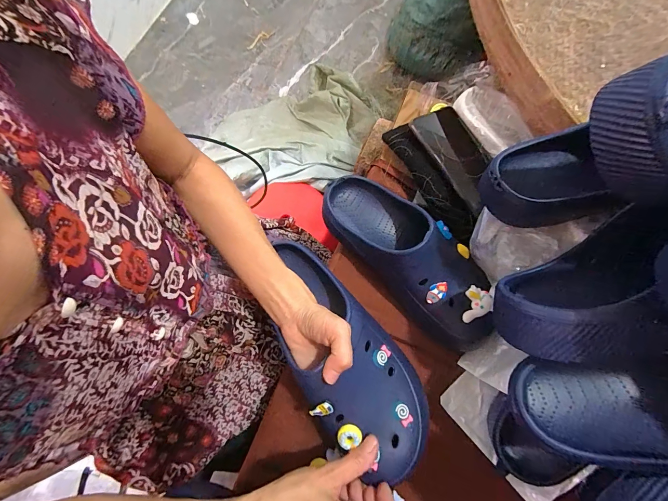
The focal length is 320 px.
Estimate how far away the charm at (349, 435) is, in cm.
31.5
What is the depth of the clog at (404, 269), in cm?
38.7
